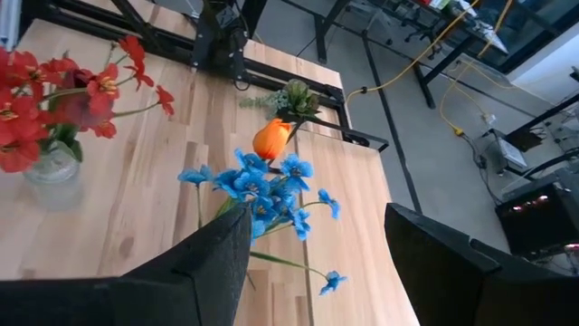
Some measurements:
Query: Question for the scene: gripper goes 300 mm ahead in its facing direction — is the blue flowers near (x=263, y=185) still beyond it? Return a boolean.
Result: false
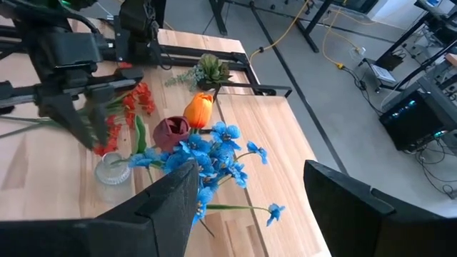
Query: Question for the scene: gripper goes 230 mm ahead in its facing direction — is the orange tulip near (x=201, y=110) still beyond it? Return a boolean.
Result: false
